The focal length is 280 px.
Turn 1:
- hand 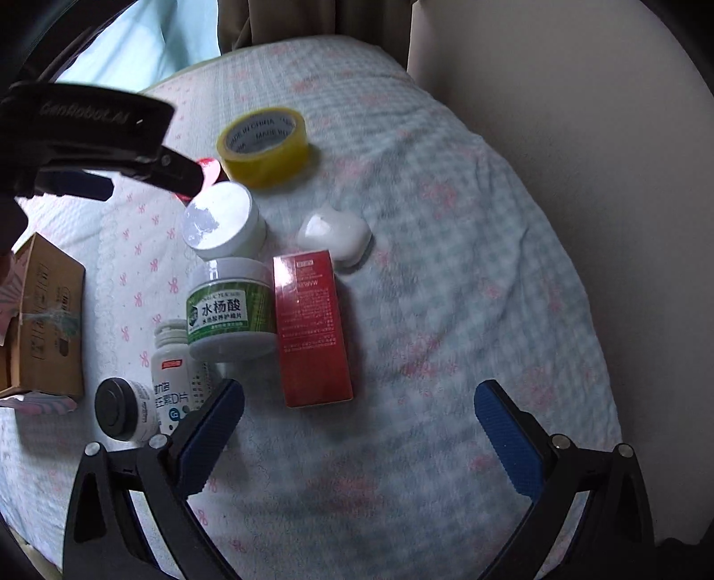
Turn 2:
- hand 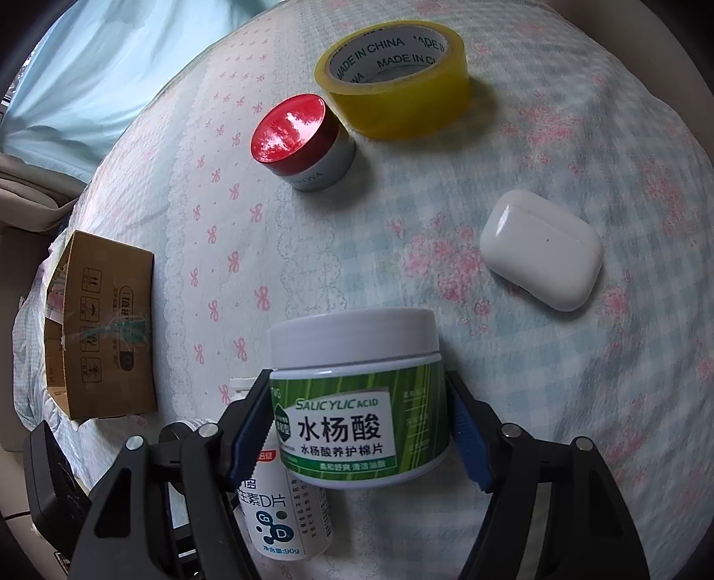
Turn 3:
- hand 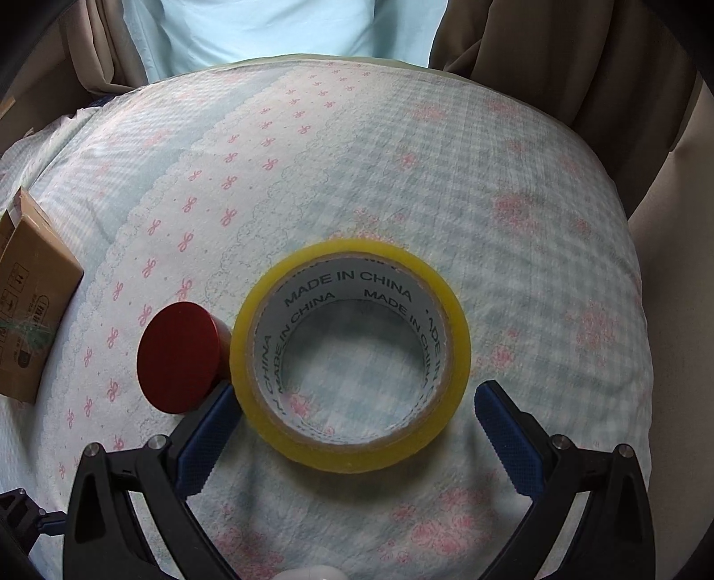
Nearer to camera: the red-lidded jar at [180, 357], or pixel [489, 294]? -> The red-lidded jar at [180, 357]
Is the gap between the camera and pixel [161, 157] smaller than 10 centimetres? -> No
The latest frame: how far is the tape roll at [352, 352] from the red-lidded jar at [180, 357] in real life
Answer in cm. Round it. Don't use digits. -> Eight centimetres
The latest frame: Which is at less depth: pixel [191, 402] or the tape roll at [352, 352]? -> Pixel [191, 402]
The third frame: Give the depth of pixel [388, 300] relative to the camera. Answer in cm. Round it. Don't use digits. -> Thirteen centimetres
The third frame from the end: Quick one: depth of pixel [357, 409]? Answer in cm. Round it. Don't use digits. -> Eighteen centimetres
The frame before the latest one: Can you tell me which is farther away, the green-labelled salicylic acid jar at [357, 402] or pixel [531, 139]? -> Pixel [531, 139]
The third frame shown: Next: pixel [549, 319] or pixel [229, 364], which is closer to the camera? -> Pixel [229, 364]
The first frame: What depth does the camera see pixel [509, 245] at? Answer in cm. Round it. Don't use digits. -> Twenty-two centimetres
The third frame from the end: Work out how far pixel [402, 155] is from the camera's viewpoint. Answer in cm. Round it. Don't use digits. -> Twenty-four centimetres
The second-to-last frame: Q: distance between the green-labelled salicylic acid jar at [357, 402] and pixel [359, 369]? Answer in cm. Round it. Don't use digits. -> One centimetre
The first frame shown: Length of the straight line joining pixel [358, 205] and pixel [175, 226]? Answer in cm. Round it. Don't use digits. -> Eighteen centimetres
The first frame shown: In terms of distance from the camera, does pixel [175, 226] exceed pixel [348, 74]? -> No
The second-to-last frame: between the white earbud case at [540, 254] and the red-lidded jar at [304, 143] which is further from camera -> The red-lidded jar
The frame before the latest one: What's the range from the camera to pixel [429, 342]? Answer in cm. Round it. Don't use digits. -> Eight centimetres
